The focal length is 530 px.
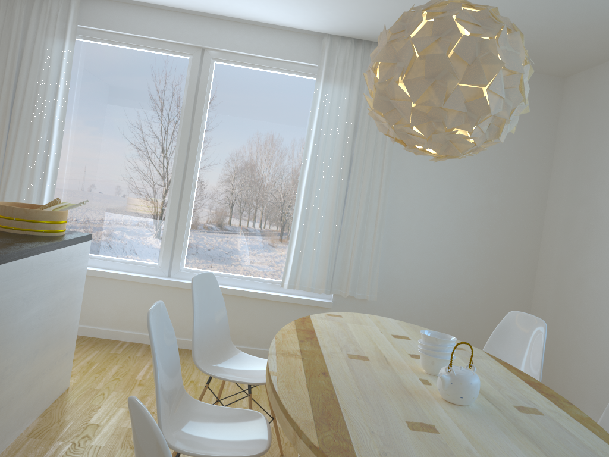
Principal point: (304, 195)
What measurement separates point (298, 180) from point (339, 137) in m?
0.49

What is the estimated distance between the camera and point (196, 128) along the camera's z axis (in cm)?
435

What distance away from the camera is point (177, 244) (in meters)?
4.35

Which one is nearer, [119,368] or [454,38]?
[454,38]

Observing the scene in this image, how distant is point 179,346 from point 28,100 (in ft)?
7.51

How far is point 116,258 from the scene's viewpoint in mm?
4340

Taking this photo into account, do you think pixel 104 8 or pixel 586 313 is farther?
pixel 104 8

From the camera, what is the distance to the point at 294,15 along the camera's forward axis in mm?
3943

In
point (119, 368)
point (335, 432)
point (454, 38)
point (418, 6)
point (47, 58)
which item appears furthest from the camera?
point (47, 58)

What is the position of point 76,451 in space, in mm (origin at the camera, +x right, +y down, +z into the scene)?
(-1093, 1226, 2522)

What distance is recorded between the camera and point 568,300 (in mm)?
3981

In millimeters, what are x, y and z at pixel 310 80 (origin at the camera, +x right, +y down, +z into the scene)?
(48, -973, 4446)

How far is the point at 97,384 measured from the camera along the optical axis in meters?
3.33

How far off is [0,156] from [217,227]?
5.78 ft

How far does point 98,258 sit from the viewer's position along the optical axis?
4.32 metres

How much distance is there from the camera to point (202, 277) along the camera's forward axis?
272cm

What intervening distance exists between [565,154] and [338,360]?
10.2 feet

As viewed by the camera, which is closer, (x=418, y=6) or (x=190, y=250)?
(x=418, y=6)

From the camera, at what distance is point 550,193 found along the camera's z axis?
4.46 m

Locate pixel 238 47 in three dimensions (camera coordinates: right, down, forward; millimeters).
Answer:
(-538, -1211, 4309)

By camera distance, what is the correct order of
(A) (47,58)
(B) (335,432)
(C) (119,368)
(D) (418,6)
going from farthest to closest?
1. (A) (47,58)
2. (C) (119,368)
3. (D) (418,6)
4. (B) (335,432)

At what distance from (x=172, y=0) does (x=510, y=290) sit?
3.62 meters

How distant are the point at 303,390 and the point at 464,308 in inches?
120
